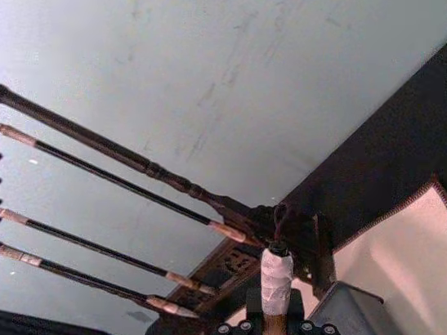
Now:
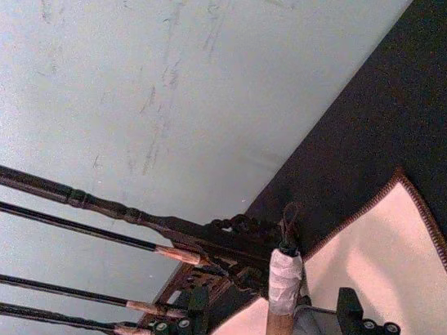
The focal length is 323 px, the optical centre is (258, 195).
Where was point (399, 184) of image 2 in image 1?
[432, 188]
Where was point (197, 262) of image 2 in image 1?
[242, 240]
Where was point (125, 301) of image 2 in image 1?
[165, 272]
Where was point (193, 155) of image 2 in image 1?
[236, 149]
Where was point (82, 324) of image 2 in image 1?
[119, 290]
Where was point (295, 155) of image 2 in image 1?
[329, 159]
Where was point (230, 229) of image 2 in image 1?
[273, 215]
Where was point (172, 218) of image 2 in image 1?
[226, 198]
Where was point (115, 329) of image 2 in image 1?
[148, 299]
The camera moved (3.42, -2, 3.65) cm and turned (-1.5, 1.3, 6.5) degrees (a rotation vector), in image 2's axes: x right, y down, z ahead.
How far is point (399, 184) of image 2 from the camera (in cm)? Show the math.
Match in image 1: (432, 188)
Lens distortion: small
Corrected for the turn = (432, 188) rotated by (1.5, -1.3, -6.5) degrees = (421, 161)
Shift in y = 161 - 184 = -23 px
Pixels from centre = 161 - 195 = -34 px
Depth = (focal length * move down - pixels from centre * move ahead) / shift = (323 * (-2) - (-34) * 3.65) / (-23) = (-646 - (-124.1)) / (-23) = -521.9 / (-23) = 22.7 cm
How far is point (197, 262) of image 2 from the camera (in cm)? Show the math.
Match in image 1: (242, 240)
Lens distortion: small
Corrected for the turn = (242, 240) rotated by (1.5, -1.3, -6.5) degrees = (239, 233)
Shift in x = 239 - 197 = 42 px
Pixels from centre = 239 - 258 = -19 px
Depth = (focal length * move right - pixels from centre * move ahead) / shift = (323 * 3.42 - (-19) * 3.65) / 42 = (1104.66 - (-69.35)) / 42 = 1174.01 / 42 = 28.0 cm
